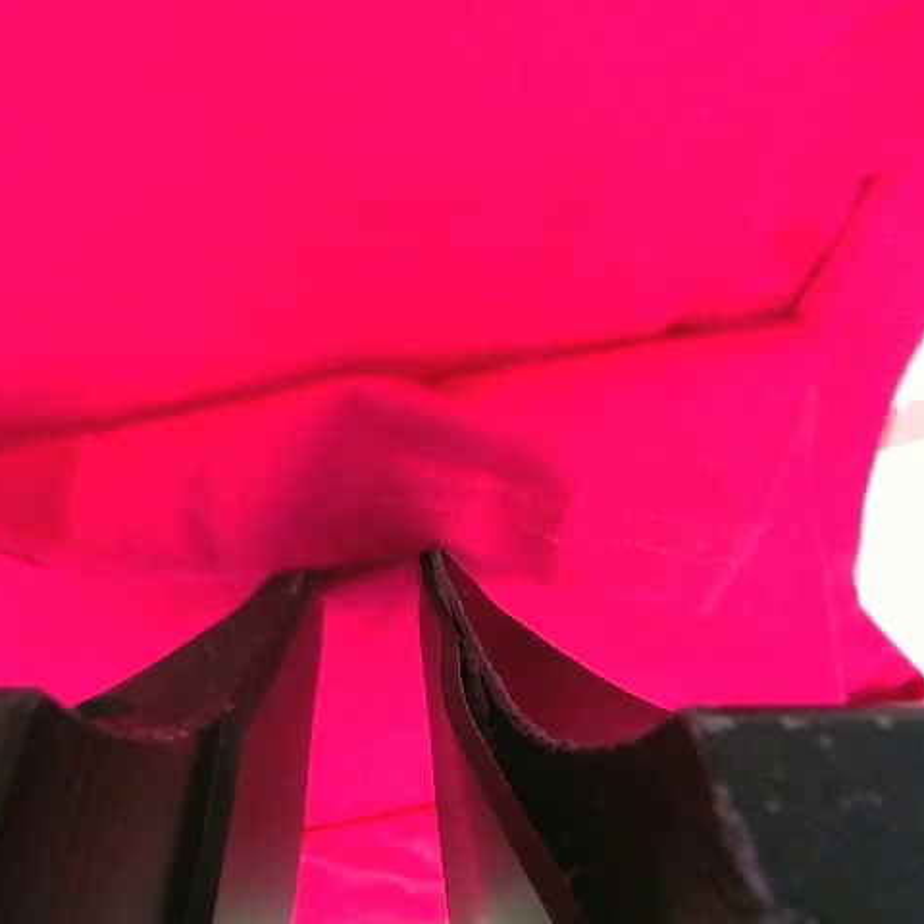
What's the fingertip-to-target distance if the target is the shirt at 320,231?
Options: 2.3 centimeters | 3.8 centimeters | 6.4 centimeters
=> 6.4 centimeters
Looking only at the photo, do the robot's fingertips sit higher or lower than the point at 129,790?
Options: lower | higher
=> higher
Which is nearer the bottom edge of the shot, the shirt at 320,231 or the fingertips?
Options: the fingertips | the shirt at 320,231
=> the fingertips
